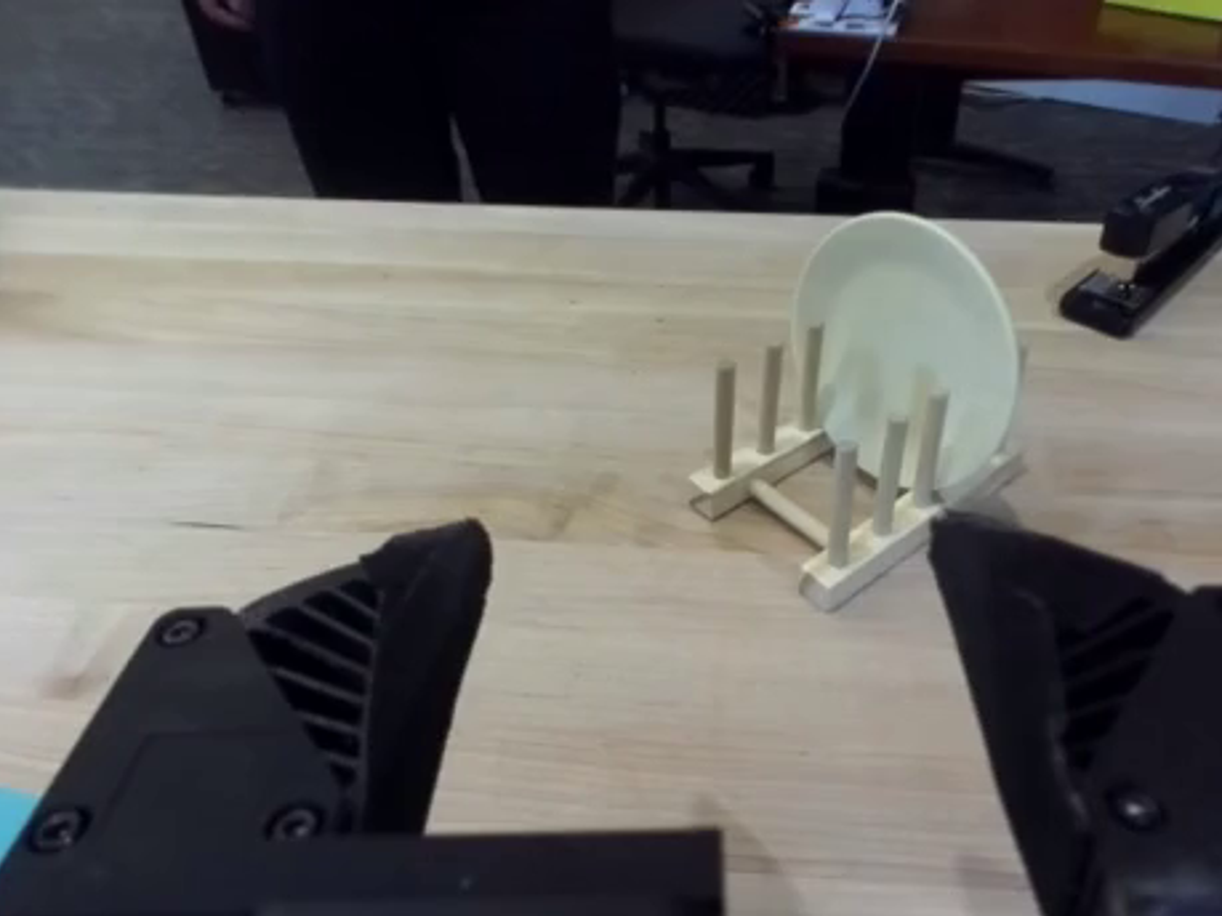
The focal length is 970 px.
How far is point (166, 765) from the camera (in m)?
0.115
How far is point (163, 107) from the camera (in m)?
3.243
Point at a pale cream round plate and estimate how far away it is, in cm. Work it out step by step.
Location: (901, 296)
Endpoints: (860, 220), (958, 488)
Span in pixels = sqrt((958 - 860)**2 + (488 - 220)**2) = 285 px
Real span ~ 11.3 cm
Depth = focal length * real span / span in pixels = 970 * 11.3 / 285 = 38.5 cm
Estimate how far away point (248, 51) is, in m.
3.136
